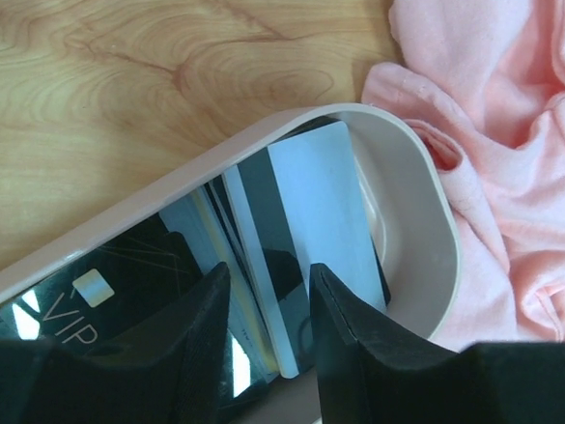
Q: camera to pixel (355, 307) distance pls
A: Estimated at 9.8 centimetres.
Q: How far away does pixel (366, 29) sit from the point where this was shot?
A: It's about 16.9 centimetres away.
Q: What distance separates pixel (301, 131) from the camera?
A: Maybe 14.7 centimetres.
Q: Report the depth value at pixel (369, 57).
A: 17.2 centimetres, roughly.
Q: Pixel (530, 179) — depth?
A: The depth is 16.4 centimetres.
